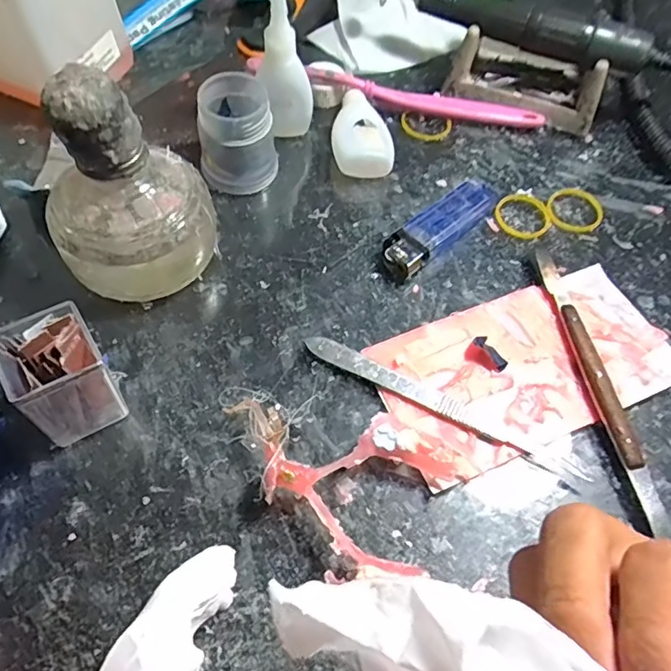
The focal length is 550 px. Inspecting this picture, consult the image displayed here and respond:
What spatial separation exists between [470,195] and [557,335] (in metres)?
0.096

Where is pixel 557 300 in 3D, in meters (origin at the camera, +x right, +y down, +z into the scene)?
(0.115, -0.018, 0.284)

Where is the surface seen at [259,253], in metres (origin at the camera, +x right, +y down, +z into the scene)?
(-0.041, -0.045, 0.299)

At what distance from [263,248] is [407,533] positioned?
0.164 metres

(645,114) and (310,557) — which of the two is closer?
(310,557)

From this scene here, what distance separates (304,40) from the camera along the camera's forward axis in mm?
401

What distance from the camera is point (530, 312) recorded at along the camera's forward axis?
283 millimetres

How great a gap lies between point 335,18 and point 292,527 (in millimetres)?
357

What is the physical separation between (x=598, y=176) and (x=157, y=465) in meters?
0.306

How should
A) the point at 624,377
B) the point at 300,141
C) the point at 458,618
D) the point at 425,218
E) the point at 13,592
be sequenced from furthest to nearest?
the point at 300,141 → the point at 425,218 → the point at 624,377 → the point at 13,592 → the point at 458,618

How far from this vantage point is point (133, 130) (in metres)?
0.228

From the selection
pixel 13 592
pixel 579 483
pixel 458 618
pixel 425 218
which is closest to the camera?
pixel 458 618

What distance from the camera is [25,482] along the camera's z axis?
232mm

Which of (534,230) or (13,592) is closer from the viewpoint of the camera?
(13,592)

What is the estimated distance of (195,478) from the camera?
0.236 meters

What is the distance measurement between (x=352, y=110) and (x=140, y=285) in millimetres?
166

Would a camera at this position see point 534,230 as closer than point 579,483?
No

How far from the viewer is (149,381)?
0.845 feet

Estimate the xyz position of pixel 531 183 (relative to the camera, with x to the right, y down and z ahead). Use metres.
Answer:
(0.121, -0.094, 0.338)

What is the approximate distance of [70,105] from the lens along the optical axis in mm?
207

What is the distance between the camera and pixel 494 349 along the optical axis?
0.270 meters

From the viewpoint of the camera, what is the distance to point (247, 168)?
31.0 cm

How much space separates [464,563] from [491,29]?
12.60 inches
